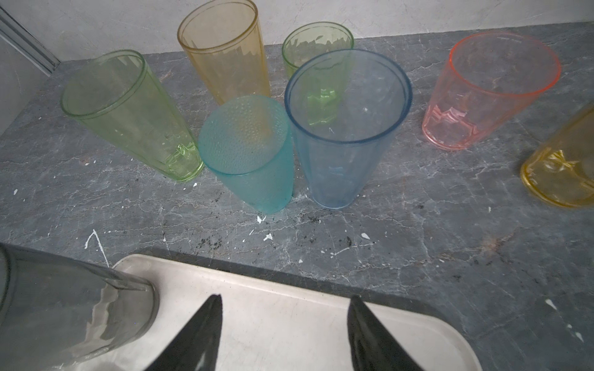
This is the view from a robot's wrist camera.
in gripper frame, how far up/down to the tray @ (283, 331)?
Shift 125 millimeters down.
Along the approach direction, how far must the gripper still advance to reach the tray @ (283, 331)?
Roughly 61 millimeters ahead of the tips.
